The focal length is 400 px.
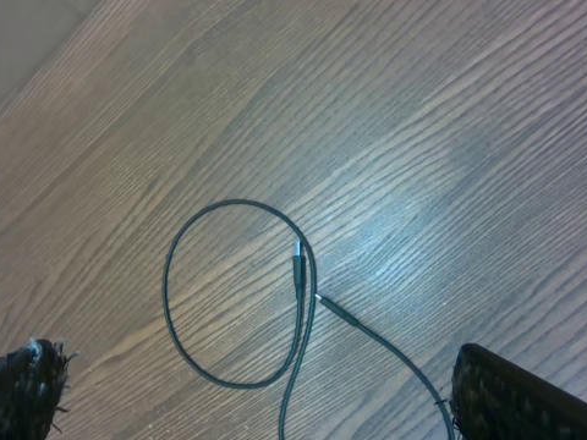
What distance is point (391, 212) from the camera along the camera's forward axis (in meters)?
0.340

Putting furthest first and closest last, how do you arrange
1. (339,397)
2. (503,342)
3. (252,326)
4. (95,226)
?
1. (95,226)
2. (252,326)
3. (339,397)
4. (503,342)

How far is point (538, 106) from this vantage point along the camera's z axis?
0.325 meters

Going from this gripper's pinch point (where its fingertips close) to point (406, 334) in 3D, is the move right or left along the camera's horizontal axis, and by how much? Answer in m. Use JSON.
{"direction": "right", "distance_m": 0.097}

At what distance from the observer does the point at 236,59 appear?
16.09 inches

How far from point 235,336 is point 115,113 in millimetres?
288

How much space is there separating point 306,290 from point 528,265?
0.171 metres

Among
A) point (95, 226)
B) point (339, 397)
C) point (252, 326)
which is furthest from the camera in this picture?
point (95, 226)

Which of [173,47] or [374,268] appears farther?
[173,47]

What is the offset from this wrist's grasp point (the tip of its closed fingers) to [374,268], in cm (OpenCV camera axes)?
(7.5, 0.6, 24.1)

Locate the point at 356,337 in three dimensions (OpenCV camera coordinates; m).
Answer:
(0.051, 0.097, 0.330)

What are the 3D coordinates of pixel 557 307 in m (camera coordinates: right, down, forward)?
(0.189, 0.063, 0.299)

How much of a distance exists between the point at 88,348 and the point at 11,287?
0.447ft

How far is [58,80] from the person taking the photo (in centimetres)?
47.6

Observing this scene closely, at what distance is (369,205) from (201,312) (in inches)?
7.23

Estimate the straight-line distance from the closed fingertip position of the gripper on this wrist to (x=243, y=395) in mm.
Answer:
281

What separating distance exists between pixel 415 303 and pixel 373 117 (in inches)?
6.44

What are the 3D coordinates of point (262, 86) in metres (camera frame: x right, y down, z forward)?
(-0.032, -0.134, 0.395)

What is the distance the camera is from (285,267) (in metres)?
0.356

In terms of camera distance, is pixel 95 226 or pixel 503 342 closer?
pixel 503 342

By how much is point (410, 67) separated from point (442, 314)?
21.3 centimetres

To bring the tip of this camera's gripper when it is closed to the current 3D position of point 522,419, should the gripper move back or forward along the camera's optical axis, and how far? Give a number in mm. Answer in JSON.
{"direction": "back", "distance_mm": 19}

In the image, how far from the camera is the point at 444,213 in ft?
1.081

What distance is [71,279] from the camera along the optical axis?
41.7 cm

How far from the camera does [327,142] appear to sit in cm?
36.6

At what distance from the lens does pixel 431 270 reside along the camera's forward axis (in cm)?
32.4

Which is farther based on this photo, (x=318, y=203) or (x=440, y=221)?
(x=318, y=203)
